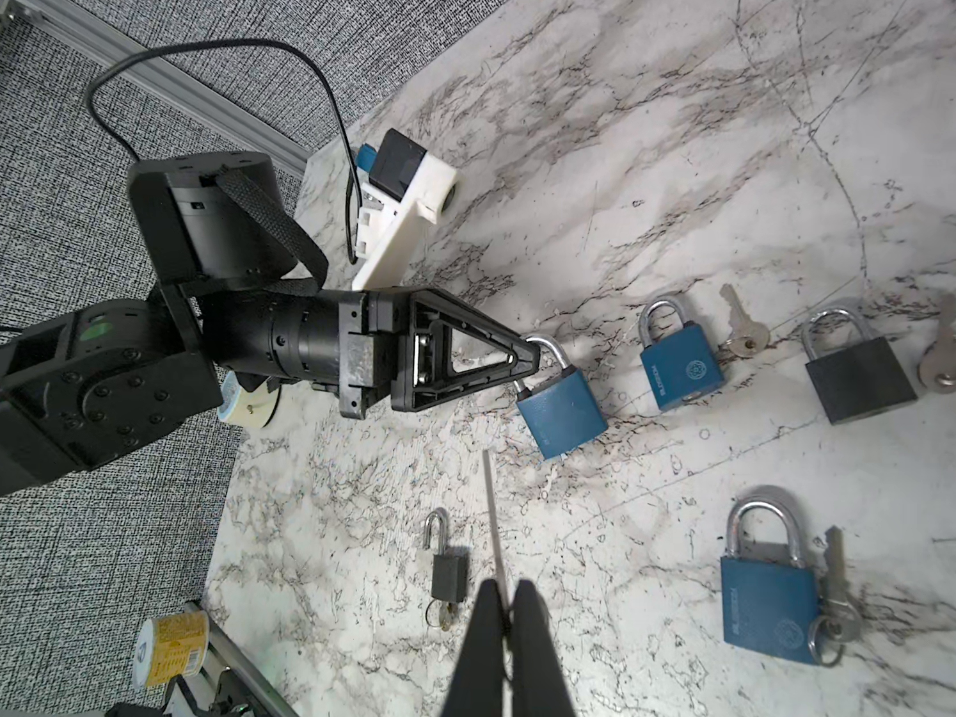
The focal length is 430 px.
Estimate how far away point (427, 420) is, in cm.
39.0
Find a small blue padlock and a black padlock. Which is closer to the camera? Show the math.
Small blue padlock: pixel (679, 361), depth ≈ 23.8 cm
Black padlock: pixel (858, 377), depth ≈ 18.8 cm
Depths: 18.8 < 23.8
Closer to the camera: black padlock
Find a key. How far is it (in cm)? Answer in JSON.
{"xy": [747, 342], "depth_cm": 22.9}
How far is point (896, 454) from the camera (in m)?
0.182
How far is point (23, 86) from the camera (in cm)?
57.4
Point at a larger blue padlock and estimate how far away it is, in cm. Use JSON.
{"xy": [768, 593], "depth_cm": 18.8}
